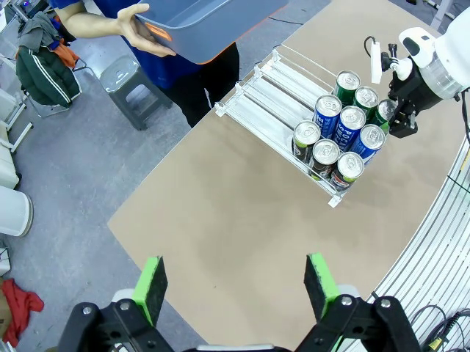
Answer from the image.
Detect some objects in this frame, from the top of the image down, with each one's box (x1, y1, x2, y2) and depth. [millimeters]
- dark green jacket: [16, 46, 80, 107], 1471 mm
- white wire rack: [216, 47, 349, 208], 654 mm
- gray plastic stool: [100, 56, 173, 131], 1407 mm
- green beverage can: [333, 70, 361, 107], 459 mm
- green beverage can: [353, 86, 379, 122], 466 mm
- blue beverage can: [314, 95, 342, 139], 478 mm
- green beverage can: [371, 99, 397, 133], 448 mm
- blue beverage can: [333, 106, 366, 152], 460 mm
- green beverage can: [292, 121, 320, 161], 488 mm
- blue beverage can: [350, 124, 386, 165], 443 mm
- white wire rack: [340, 140, 470, 351], 580 mm
- white trash bin: [0, 186, 33, 236], 1599 mm

